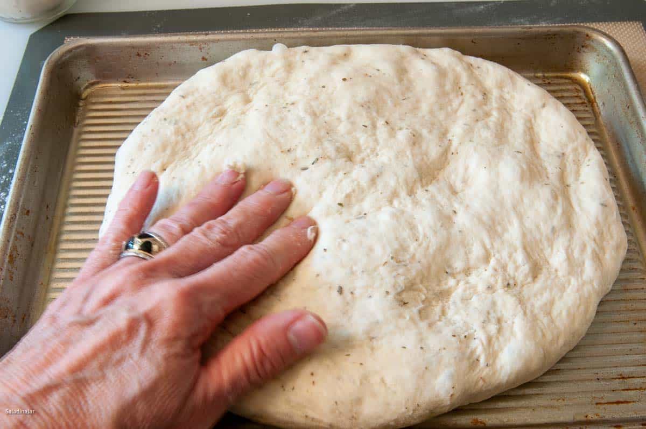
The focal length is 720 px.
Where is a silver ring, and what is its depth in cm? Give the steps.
Position in the image: (143, 245)
Edges: (121, 251), (165, 241)
Size in the image = √((165 − 121)² + (251 − 241)²) = 45 px
Actual size ≈ 2.1 cm
Distance from the camera = focal length × actual size / size in the image = 720 × 2.1 / 45 = 33.6 cm
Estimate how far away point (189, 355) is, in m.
0.308
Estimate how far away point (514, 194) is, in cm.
38.3
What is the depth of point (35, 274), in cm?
41.5
